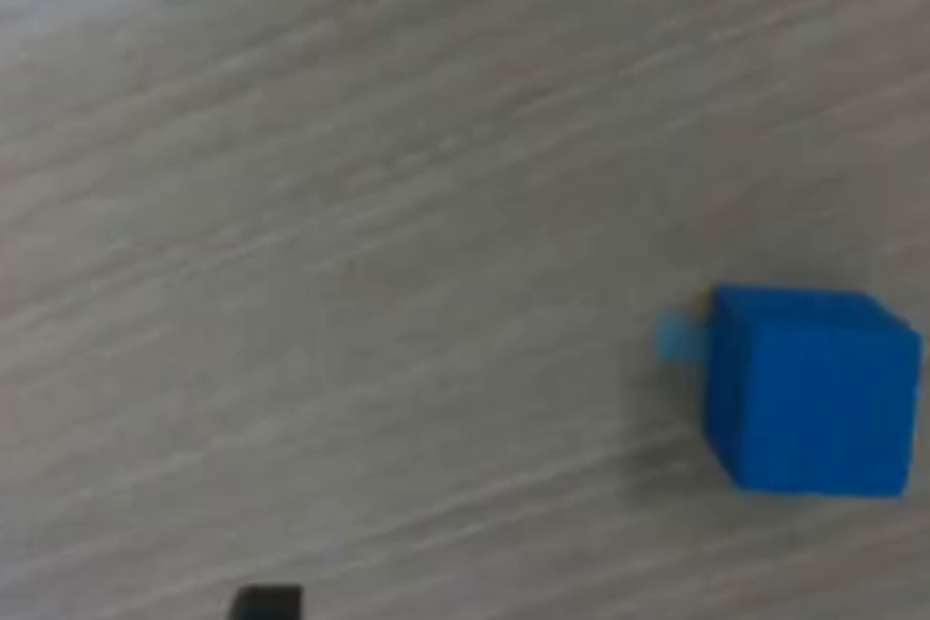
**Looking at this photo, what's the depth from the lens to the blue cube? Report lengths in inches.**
Roughly 7.7 inches.

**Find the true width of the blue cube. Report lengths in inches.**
Roughly 1.3 inches.

